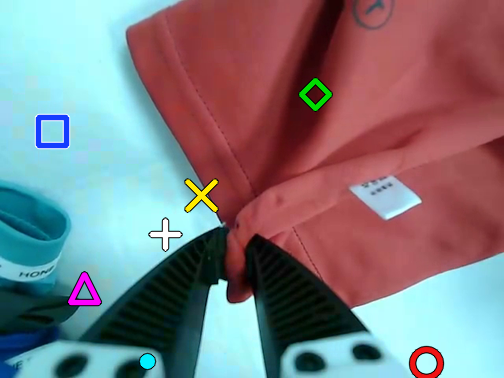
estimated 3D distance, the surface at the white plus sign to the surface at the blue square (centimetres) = 6.4
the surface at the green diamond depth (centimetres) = 14.4
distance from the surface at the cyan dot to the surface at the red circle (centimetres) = 19.7
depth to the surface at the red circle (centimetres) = 20.8
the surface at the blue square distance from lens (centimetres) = 14.7
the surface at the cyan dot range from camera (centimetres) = 7.1
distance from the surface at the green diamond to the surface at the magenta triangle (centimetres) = 14.3
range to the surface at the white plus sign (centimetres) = 16.7
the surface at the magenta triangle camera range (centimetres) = 17.9
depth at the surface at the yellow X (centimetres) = 15.9
